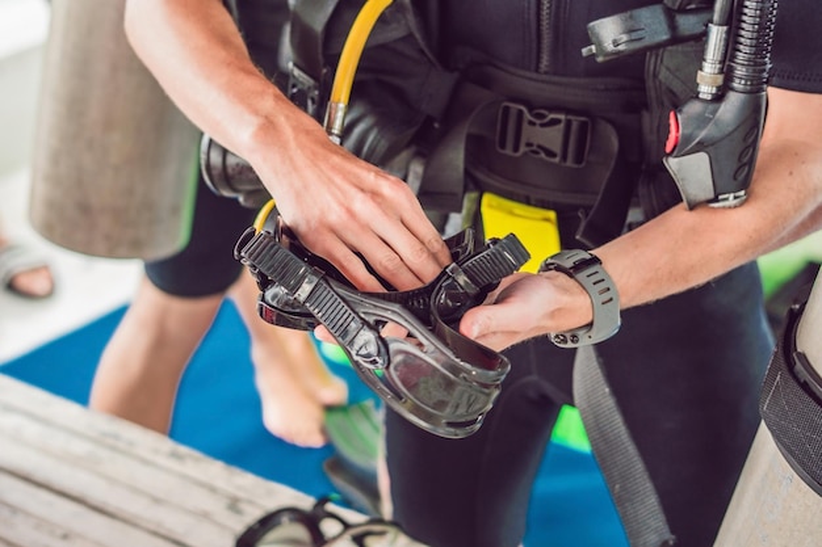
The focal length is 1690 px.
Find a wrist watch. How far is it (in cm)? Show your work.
Location: (596, 294)
Edges: (575, 249), (598, 341)
Span in the image = √((598 - 575)² + (341 - 249)²) = 95 px
Physical span ≈ 6.8 cm
Distance from the camera = focal length × physical span / span in the image = 1690 × 6.8 / 95 = 121.0 cm
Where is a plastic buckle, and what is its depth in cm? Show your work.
Location: (542, 134)
Edges: (497, 123), (590, 143)
Span in the image = √((590 - 497)² + (143 - 123)²) = 95 px
Physical span ≈ 7.6 cm
Distance from the camera = focal length × physical span / span in the image = 1690 × 7.6 / 95 = 135.2 cm
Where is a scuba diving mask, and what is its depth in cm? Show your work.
Location: (424, 315)
Edges: (235, 252), (506, 373)
Span in the image = √((506 - 235)² + (373 - 252)²) = 297 px
Physical span ≈ 19.4 cm
Distance from the camera = focal length × physical span / span in the image = 1690 × 19.4 / 297 = 110.4 cm
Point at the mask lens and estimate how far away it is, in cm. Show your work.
Location: (435, 382)
Edges: (389, 348), (481, 412)
Span in the image = √((481 - 389)² + (412 - 348)²) = 112 px
Physical span ≈ 7.2 cm
Distance from the camera = focal length × physical span / span in the image = 1690 × 7.2 / 112 = 108.6 cm
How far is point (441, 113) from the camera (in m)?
1.37
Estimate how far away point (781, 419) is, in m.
1.08
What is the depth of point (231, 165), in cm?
137.9
